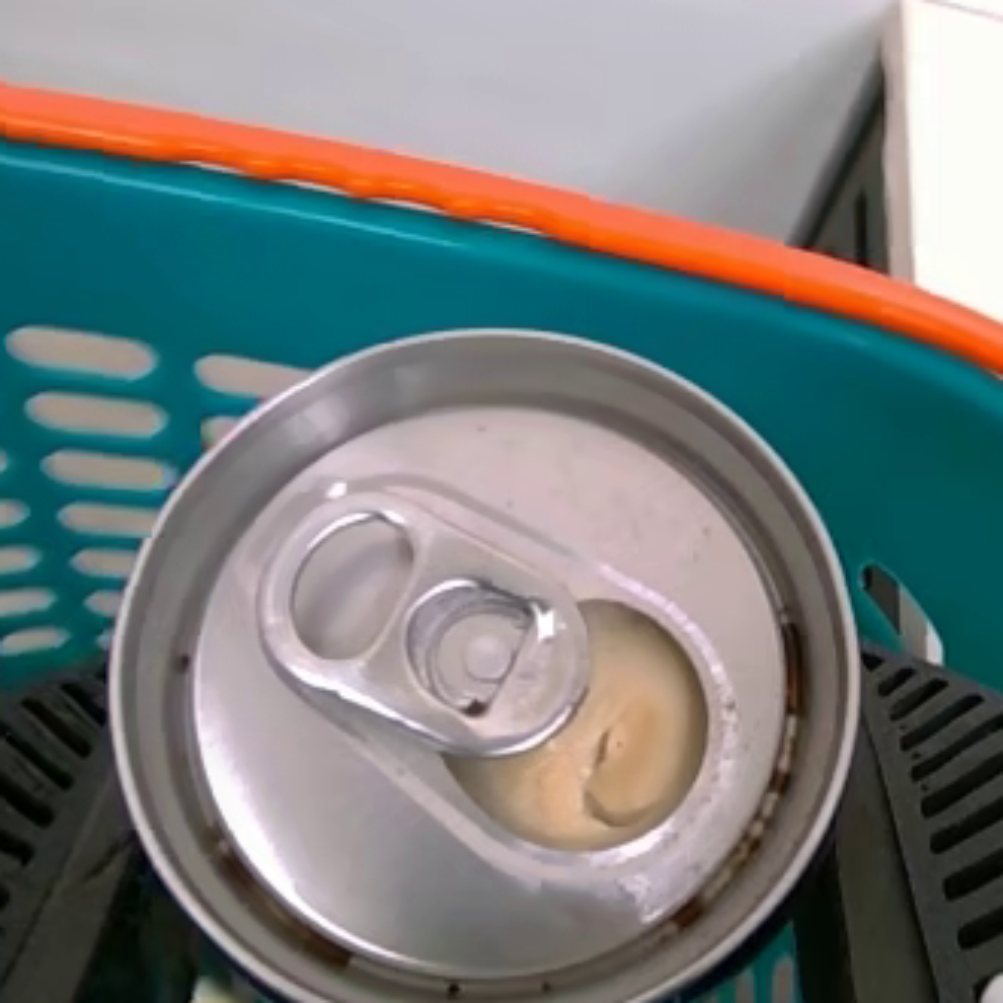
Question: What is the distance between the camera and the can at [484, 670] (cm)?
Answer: 10.0

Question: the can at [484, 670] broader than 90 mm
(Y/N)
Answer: N

